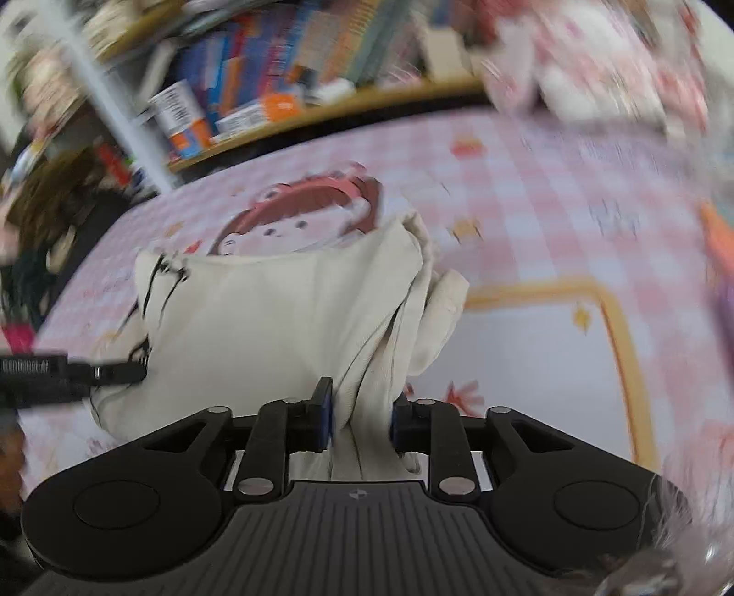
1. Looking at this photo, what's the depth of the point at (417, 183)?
301 millimeters.
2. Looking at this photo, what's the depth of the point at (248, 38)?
409 millimeters.
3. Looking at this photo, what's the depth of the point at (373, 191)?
313 millimeters.
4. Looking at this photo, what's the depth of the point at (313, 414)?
94 millimeters.
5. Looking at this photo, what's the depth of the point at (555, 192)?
237 millimeters.
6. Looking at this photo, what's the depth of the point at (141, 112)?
480 millimeters.
